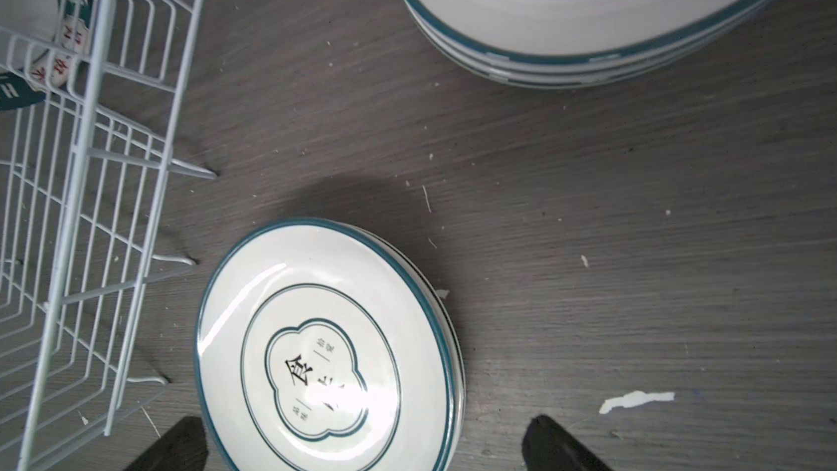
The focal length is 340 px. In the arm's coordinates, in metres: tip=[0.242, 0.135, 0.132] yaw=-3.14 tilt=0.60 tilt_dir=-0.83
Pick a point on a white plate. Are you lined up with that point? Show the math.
White plate: pixel (324, 344)
Spot straight below the gripper: (440, 343)
Gap right in the picture ~ -0.074 m
Gap up in the picture ~ -0.013 m
Picture right, in the arm's axes = (cos(yaw), sin(yaw)) = (cos(-3.14), sin(-3.14)) = (-1.000, -0.002)
Picture up, in the arm's axes = (-sin(yaw), cos(yaw)) = (0.002, -1.000)
Move = gap right * picture right + gap up * picture up = -0.074 * (-1.000, -0.002) + (-0.013) * (0.002, -1.000) = (0.074, 0.013) m
Goal = tip + move = (0.242, 0.135) + (0.074, 0.013) = (0.316, 0.148) m
Length of the move = sqrt(0.074**2 + 0.013**2) = 0.075 m
Lined up (within 0.02 m)? 0.075 >= 0.02, so no
